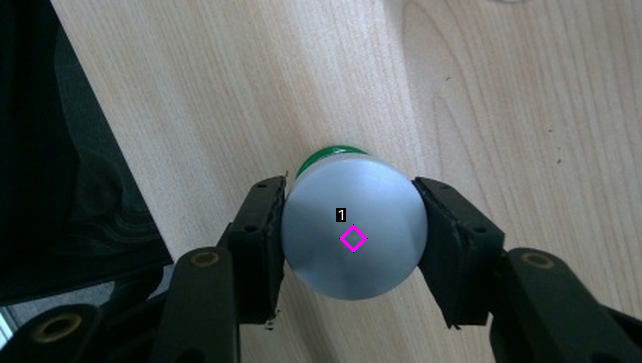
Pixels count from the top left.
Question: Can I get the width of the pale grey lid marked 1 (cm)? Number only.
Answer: 3.7

